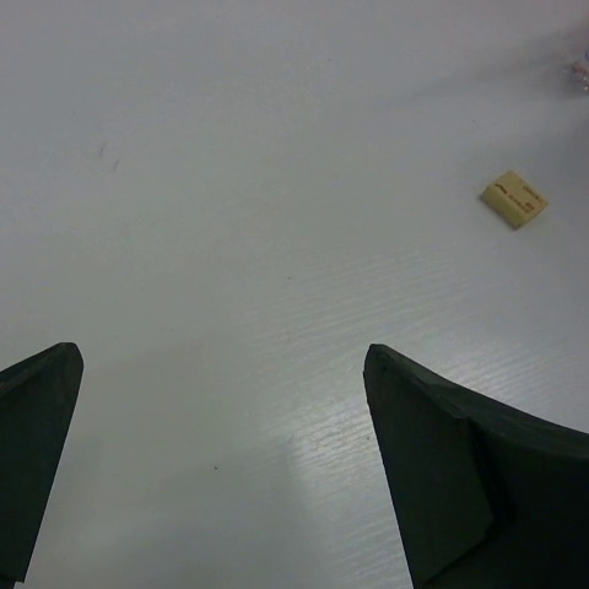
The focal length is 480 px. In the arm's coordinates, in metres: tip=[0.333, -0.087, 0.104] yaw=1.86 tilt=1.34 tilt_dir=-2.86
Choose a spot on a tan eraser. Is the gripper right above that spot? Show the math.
Tan eraser: pixel (509, 196)
Where the gripper would land: (227, 424)
Gap right in the image: about 0.173 m
Gap up in the image: about 0.134 m
Image right, in the arm's axes = (cos(yaw), sin(yaw)) = (cos(1.86), sin(1.86)) = (-0.285, 0.958)
Image up, in the arm's axes = (-sin(yaw), cos(yaw)) = (-0.958, -0.285)
Move = gap right * image right + gap up * image up = 0.173 * (-0.285, 0.958) + 0.134 * (-0.958, -0.285) = (-0.178, 0.128) m
New position = tip + move = (0.333, -0.087) + (-0.178, 0.128) = (0.155, 0.041) m
Length of the move = sqrt((-0.178)^2 + 0.128^2) = 0.219 m
Lined up (within 0.02 m)? 0.219 >= 0.02, so no
